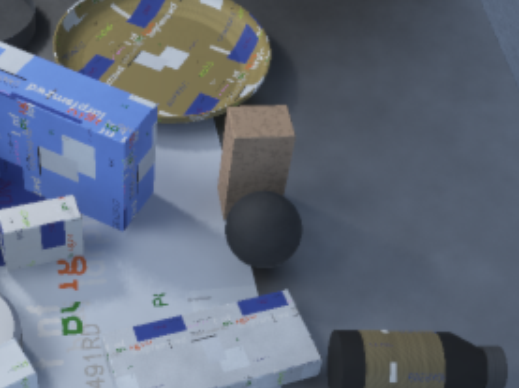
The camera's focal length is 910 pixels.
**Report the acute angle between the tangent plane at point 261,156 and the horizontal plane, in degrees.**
Approx. 90 deg.

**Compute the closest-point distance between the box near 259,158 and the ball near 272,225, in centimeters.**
Approx. 0.7 centimeters.

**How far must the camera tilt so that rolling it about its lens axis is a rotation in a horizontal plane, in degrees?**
Approx. 44 deg.

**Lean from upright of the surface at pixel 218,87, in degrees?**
Approx. 89 deg.

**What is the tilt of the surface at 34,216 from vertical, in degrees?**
Approx. 88 deg.

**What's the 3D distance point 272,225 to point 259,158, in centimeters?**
Approx. 5.4 centimeters.

